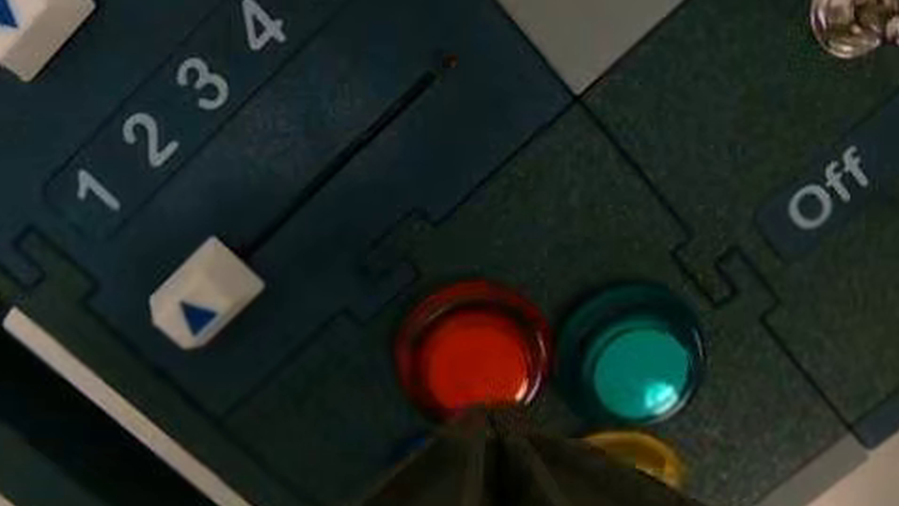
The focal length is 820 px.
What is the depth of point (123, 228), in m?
0.158
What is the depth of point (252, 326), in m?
0.167
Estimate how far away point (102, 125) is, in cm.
15.2
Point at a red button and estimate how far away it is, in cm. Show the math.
Position in the image: (473, 352)
Opposite edges: (395, 362), (547, 330)
Apparent size = sqrt((547 - 395)**2 + (362 - 330)**2) = 155 px
True size ~ 3.2 cm
Distance = focal length * true size / apparent size = 820 * 3.2 / 155 = 16.9 cm
